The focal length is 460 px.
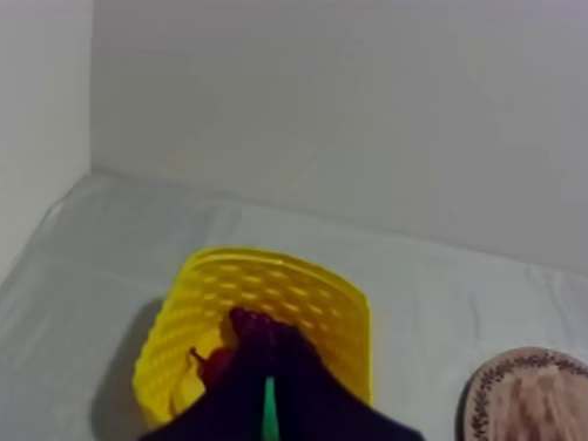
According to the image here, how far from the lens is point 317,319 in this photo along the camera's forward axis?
0.475 m

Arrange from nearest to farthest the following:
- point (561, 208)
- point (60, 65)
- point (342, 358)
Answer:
point (342, 358) → point (60, 65) → point (561, 208)

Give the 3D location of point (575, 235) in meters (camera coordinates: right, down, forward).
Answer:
(0.501, 0.025, 0.692)

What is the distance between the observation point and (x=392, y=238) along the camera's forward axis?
2.324ft

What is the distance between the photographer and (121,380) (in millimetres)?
411

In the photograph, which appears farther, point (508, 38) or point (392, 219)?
point (392, 219)

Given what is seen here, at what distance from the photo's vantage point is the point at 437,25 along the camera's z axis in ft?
1.839

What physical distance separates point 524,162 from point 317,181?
1.092 feet

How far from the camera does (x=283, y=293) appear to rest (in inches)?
19.00

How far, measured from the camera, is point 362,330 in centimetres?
41.9

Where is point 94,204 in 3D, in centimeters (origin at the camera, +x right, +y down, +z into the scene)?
(-29.4, -2.4, 62.6)

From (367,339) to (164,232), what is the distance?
1.107 ft

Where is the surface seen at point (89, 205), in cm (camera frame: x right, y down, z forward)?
(-30.1, -2.2, 62.4)

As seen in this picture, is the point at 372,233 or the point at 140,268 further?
the point at 372,233

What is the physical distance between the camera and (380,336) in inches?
21.13

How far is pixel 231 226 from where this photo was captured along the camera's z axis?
658 millimetres

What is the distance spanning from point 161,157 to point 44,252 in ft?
0.818

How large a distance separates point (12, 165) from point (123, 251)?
185 mm

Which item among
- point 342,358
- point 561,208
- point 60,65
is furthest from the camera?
point 561,208

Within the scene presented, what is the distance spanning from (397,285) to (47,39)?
572 millimetres

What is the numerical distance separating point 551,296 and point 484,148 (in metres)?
0.273

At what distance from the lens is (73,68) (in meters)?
0.564

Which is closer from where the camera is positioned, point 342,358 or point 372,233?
point 342,358
